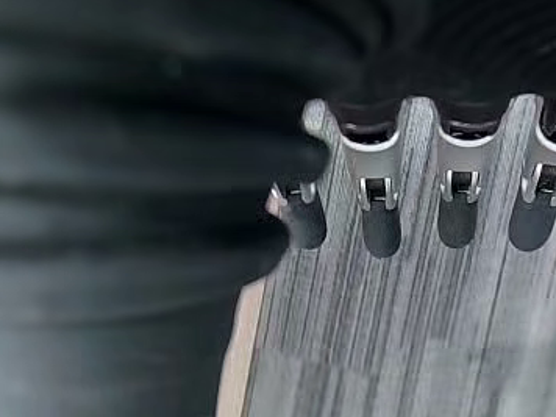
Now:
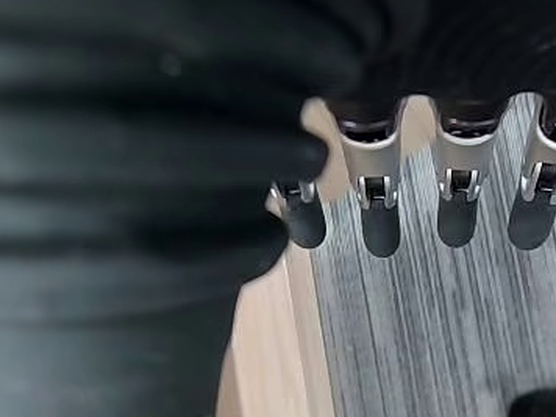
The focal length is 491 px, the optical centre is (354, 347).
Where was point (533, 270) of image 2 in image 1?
[477, 252]
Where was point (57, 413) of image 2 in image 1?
on the gripper
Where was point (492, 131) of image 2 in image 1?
on the gripper
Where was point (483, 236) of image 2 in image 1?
hidden
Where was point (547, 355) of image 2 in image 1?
[457, 332]
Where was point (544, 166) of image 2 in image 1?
on the gripper
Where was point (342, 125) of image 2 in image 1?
on the gripper
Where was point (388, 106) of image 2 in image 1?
on the gripper
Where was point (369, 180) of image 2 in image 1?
on the gripper
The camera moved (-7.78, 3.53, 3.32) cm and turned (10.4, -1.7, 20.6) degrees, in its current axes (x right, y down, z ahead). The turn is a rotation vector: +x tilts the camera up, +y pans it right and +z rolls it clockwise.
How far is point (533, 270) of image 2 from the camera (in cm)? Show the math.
Same point in image 1: (477, 252)
Lens distortion: small
Without the rotation = (477, 252) rotated by (-10.4, 1.7, -20.6) degrees = (464, 301)
Parallax in x = 464 - 533 = -69 px
Pixels from centre = 464 - 354 = 110 px
Depth = (focal length * move right - pixels from centre * move ahead) / parallax = (491 * (-7.78) - 110 * 3.32) / (-69) = (-3819.98 - 365.2) / (-69) = -4185.18 / (-69) = 60.7 cm
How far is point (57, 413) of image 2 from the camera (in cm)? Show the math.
Same point in image 1: it moves with the camera, so can't triangulate
Estimated depth: about 5.7 cm
